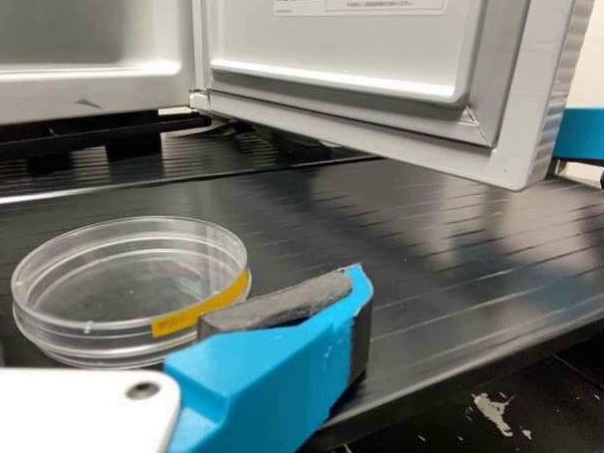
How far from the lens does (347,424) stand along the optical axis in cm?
15.1

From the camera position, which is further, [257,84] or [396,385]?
[257,84]

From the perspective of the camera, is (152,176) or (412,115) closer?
(412,115)

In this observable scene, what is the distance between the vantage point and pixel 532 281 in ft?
0.783

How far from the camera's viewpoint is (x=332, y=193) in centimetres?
34.9

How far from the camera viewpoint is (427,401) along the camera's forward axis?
6.68 inches

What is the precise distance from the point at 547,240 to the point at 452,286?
0.097 m

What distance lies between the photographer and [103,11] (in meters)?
0.517

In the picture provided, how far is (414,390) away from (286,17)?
283 mm

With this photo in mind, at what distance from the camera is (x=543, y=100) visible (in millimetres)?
225

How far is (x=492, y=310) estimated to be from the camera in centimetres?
21.2

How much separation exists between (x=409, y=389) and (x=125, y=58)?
491mm

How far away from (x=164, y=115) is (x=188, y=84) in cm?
4.0

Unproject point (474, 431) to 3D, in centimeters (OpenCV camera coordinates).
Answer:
(12.7, 15.1, 33.9)

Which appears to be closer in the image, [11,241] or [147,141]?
[11,241]

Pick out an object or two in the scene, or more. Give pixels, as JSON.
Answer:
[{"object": "petri dish", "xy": [129, 280]}]

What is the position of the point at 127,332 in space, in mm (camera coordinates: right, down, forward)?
(-61, 37, 157)

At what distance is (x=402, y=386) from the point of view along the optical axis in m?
0.165
